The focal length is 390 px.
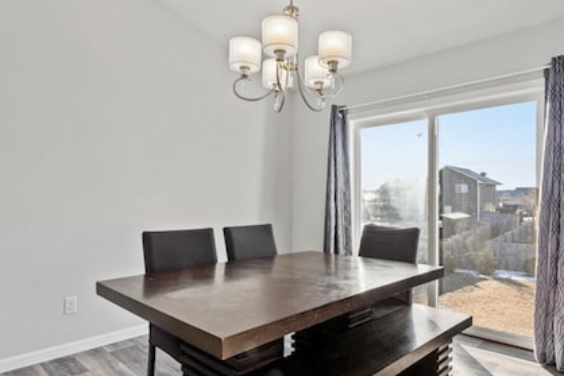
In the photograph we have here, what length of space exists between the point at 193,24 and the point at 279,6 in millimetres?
1031

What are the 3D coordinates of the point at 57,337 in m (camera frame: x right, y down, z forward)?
(-1.72, 1.16, 3.14)

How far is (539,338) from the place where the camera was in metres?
2.72

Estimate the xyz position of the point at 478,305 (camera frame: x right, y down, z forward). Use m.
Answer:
(1.70, 1.02, 3.28)

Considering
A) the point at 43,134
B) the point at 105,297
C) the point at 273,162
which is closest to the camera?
the point at 105,297

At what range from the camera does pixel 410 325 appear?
224 centimetres

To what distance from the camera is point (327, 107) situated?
14.6 ft

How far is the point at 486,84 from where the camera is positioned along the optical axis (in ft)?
10.5

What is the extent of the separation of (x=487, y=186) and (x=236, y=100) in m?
2.68

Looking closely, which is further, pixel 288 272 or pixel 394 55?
pixel 394 55

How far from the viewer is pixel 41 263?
3.09m

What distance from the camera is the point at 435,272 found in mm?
2247

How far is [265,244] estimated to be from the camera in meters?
3.06

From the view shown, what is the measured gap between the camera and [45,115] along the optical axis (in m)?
3.14

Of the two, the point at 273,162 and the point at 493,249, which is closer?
the point at 493,249

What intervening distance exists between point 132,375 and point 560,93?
3.61 meters

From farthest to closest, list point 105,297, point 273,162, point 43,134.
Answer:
point 273,162 → point 43,134 → point 105,297

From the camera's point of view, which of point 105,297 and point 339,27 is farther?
point 339,27

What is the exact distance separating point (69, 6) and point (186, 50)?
1.02 metres

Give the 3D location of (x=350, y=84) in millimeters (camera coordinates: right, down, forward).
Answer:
(750, -1122, 4273)

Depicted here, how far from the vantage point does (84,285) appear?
10.8 ft

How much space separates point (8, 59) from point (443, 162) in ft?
11.6

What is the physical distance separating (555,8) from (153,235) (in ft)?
10.4
